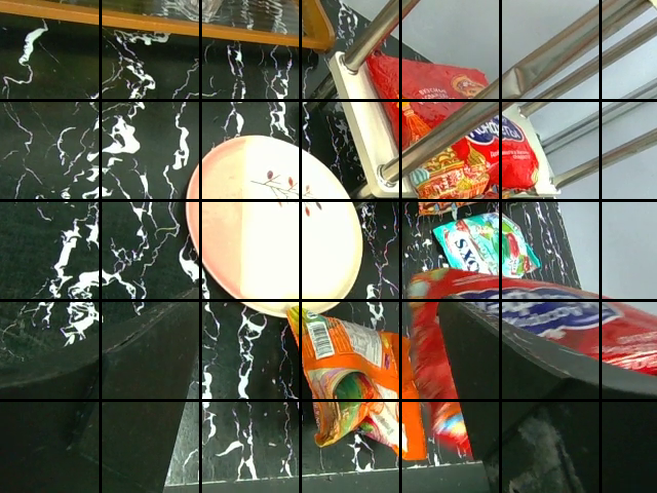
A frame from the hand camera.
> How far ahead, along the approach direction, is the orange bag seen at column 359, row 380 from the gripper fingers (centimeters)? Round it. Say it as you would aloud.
six centimetres
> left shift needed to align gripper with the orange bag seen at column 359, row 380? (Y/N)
N
